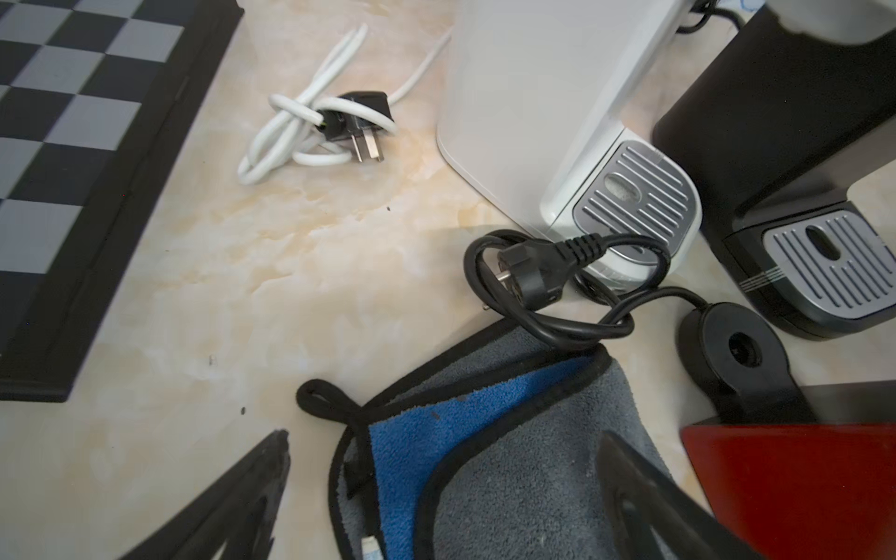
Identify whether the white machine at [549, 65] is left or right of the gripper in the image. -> Right.
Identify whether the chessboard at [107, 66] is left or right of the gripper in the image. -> Left.
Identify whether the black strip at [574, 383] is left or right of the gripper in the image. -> Right.
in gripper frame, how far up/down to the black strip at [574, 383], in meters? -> Down by 0.034 meters.
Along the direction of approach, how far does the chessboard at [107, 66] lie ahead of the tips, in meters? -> Roughly 0.175 meters.
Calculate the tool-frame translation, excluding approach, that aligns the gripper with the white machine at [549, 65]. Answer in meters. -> Right by 0.050 meters, then up by 0.103 meters.
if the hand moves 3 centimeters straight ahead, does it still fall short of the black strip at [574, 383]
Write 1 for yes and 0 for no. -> 1
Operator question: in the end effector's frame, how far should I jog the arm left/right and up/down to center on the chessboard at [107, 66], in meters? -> Left by 0.217 meters, then up by 0.108 meters.
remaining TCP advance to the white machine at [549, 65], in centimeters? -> Roughly 11.2 centimeters.
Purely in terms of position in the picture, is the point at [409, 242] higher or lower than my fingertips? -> Higher.
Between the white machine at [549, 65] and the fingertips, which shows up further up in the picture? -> The white machine at [549, 65].
